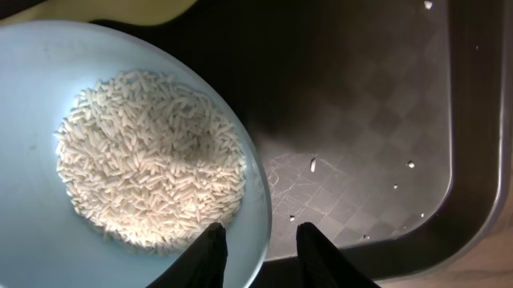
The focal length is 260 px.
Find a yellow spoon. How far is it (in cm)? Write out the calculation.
Position in the image: (138, 12)
Edge pixels: (20, 12), (183, 12)
Span in pixels = 183 - 20 = 163 px
Real span ~ 6.7 cm
Depth = focal length * real span / span in pixels = 260 * 6.7 / 163 = 10.7 cm
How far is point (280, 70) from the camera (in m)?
0.113
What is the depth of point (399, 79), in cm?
11.2
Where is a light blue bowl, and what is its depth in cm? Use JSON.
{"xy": [59, 54], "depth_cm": 9.3}
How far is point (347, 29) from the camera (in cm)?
10.7
